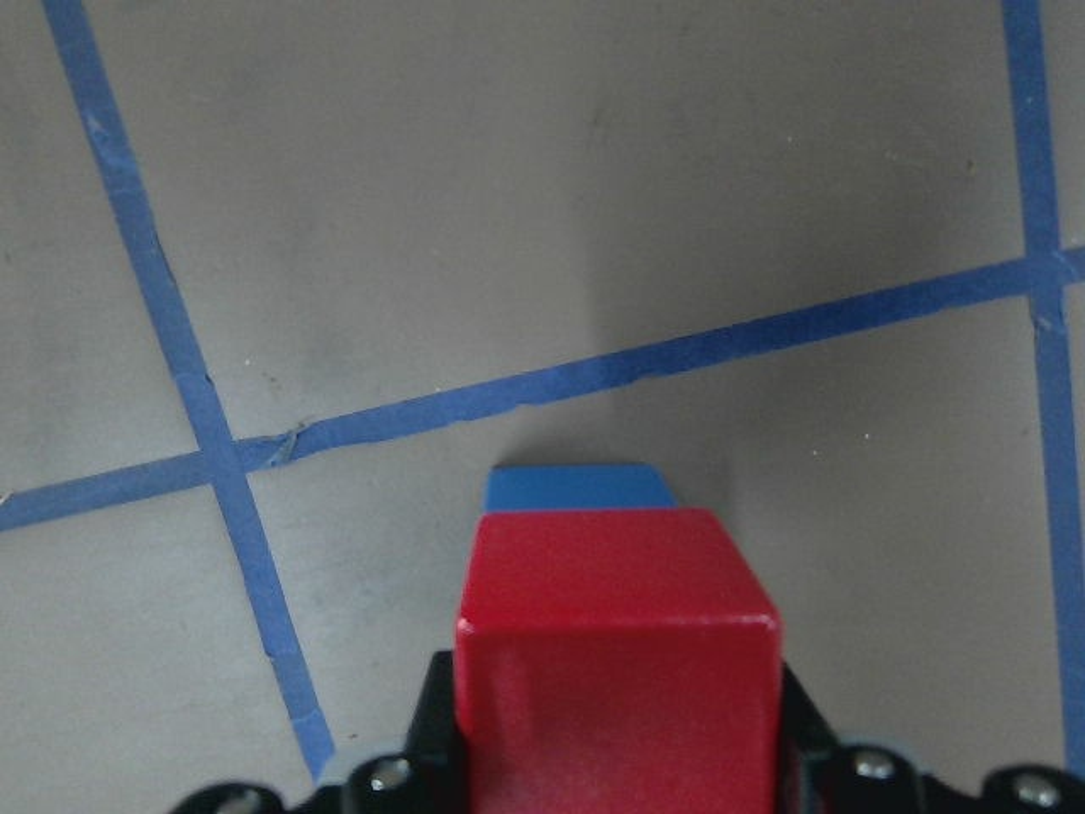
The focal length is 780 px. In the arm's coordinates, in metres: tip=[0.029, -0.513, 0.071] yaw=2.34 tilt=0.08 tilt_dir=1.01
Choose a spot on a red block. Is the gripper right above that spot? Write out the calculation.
Red block: pixel (621, 670)
Spot straight below the gripper: (582, 561)
Gap right in the image ≈ 0.000 m
Gap up in the image ≈ 0.027 m (as if seen from straight overhead; perspective puts the point's pixel below the landing spot)
Image right, in the arm's axes = (cos(yaw), sin(yaw)) = (cos(2.34), sin(2.34)) = (-0.696, 0.718)
Image up, in the arm's axes = (-sin(yaw), cos(yaw)) = (-0.718, -0.696)
Move = gap right × image right + gap up × image up = 0.000 × (-0.696, 0.718) + 0.027 × (-0.718, -0.696) = (-0.019, -0.019) m
New position = tip + move = (0.029, -0.513) + (-0.019, -0.019) = (0.010, -0.532) m
Length of the move = √((-0.019)² + (-0.019)²) = 0.027 m
Lined up (within 0.02 m)? 0.027 ≥ 0.02, so no
